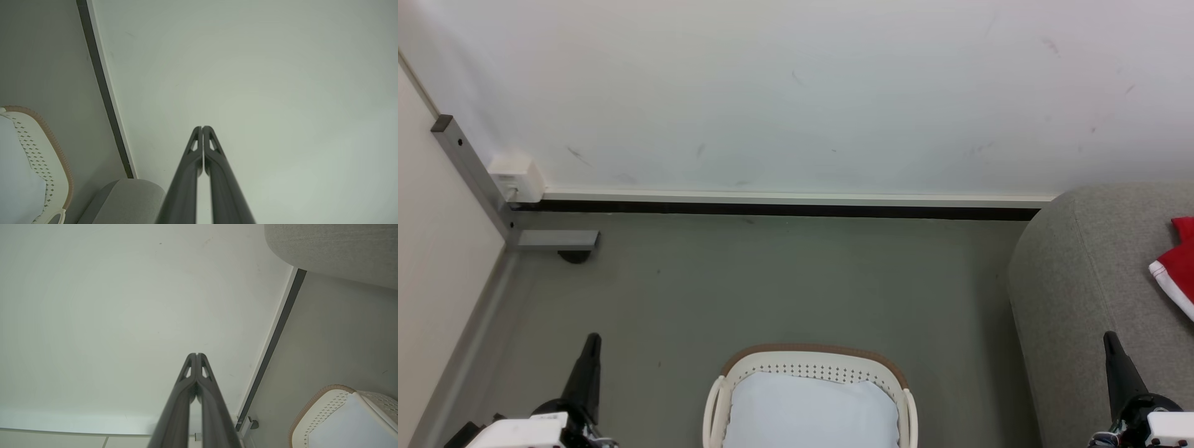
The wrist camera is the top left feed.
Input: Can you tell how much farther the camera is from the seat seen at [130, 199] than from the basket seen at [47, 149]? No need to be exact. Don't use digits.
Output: Twenty-seven centimetres
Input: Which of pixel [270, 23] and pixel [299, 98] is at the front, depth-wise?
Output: Pixel [270, 23]
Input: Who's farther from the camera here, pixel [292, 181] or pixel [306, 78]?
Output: Pixel [292, 181]
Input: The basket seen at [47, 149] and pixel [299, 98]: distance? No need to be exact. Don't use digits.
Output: Ninety-three centimetres
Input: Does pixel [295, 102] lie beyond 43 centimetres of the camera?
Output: Yep
